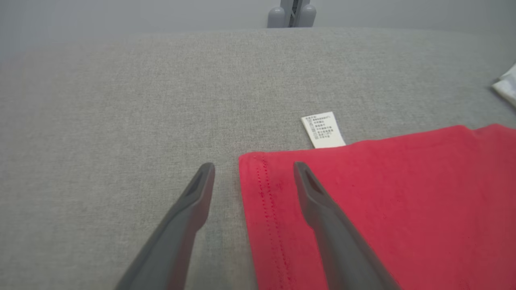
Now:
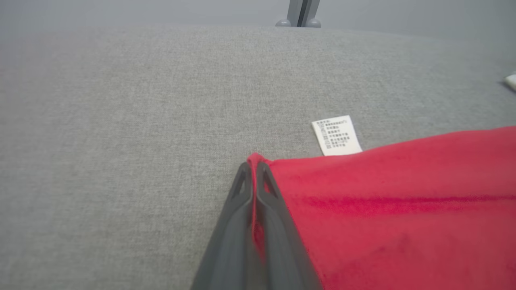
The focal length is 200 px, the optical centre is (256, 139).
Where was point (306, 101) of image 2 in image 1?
[294, 102]
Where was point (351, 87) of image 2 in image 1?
[338, 85]
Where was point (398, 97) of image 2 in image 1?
[383, 93]
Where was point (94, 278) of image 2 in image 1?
out of view
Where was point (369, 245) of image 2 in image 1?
hidden
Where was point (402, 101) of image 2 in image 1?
[387, 97]
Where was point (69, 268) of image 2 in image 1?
out of view
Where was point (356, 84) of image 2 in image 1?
[343, 82]
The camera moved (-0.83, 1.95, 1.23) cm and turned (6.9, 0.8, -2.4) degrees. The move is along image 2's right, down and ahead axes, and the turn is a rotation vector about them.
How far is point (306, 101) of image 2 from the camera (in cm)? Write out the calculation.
In image 1: (294, 102)
Lens distortion: small
With the camera's turn undone = (294, 102) rotated by (-6.9, -0.8, 2.4) degrees = (292, 128)
Parallax in y = 128 - 101 = 27 px
Pixels from centre = 128 - 139 = -11 px
Depth = (focal length · move down - pixels from centre · move ahead) / parallax = (200 · 1.95 - (-11) · 1.23) / 27 = (390 - (-13.53)) / 27 = 403.53 / 27 = 14.9 cm
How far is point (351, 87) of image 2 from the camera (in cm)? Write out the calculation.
In image 1: (338, 85)
Lens distortion: small
With the camera's turn undone = (338, 85) rotated by (-6.9, -0.8, 2.4) degrees = (334, 114)
Parallax in y = 114 - 87 = 27 px
Pixels from centre = 114 - 139 = -25 px
Depth = (focal length · move down - pixels from centre · move ahead) / parallax = (200 · 1.95 - (-25) · 1.23) / 27 = (390 - (-30.75)) / 27 = 420.75 / 27 = 15.6 cm
